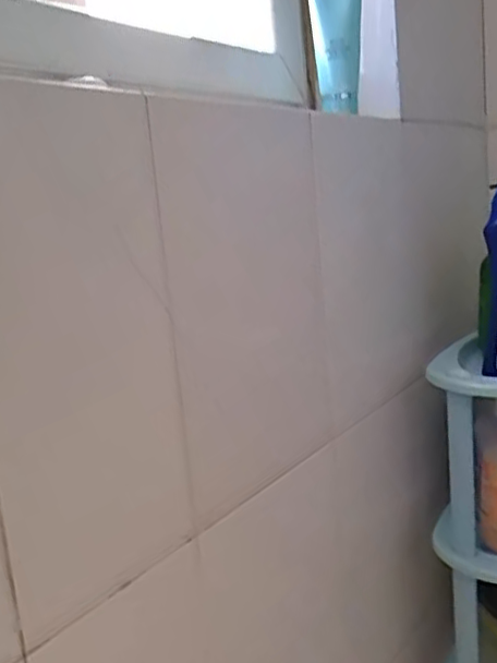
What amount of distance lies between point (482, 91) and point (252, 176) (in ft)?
2.069

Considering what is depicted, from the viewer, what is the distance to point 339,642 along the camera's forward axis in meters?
0.691

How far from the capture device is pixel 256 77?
2.286 ft

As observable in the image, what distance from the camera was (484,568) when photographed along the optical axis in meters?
0.708

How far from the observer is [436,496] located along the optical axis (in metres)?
0.904

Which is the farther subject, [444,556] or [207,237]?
[444,556]

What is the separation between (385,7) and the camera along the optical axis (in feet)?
2.388

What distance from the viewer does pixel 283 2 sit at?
2.506 ft

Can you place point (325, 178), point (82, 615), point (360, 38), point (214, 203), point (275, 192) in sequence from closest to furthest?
1. point (82, 615)
2. point (214, 203)
3. point (275, 192)
4. point (325, 178)
5. point (360, 38)

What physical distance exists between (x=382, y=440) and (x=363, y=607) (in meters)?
0.185

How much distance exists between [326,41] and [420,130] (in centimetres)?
18.7

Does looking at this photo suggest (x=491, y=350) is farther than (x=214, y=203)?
Yes

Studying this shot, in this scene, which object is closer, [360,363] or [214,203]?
[214,203]

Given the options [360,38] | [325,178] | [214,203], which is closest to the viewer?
[214,203]

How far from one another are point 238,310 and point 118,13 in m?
0.369

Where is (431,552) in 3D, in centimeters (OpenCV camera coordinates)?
(24.3, 29.3, 87.6)

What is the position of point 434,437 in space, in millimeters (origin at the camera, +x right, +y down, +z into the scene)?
(250, 142, 881)

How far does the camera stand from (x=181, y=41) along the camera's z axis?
87.6 centimetres

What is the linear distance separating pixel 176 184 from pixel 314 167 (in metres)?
0.188

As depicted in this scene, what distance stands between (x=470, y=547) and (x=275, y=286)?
1.221 feet

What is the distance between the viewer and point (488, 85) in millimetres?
1011

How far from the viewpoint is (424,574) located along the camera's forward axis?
2.847 feet

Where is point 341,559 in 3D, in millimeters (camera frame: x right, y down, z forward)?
(98, 239, 691)
